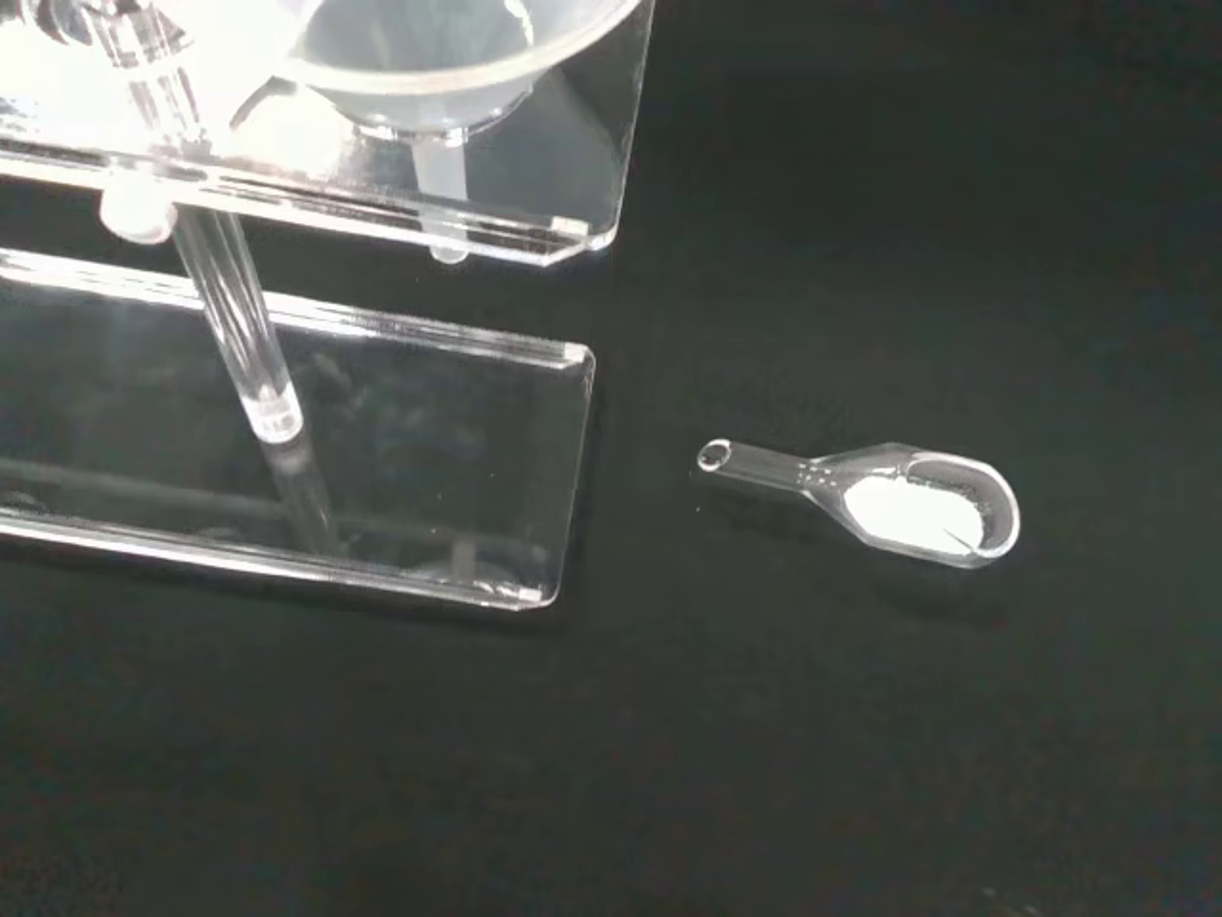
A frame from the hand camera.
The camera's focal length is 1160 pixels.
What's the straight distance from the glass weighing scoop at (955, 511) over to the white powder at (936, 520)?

0.8 centimetres

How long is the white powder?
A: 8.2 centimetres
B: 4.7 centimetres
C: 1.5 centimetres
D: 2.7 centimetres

B: 4.7 centimetres

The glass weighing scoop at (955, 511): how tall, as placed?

2.5 centimetres

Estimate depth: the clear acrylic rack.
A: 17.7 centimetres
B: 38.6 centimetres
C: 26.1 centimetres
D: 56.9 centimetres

B: 38.6 centimetres

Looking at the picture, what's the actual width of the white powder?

2.1 centimetres

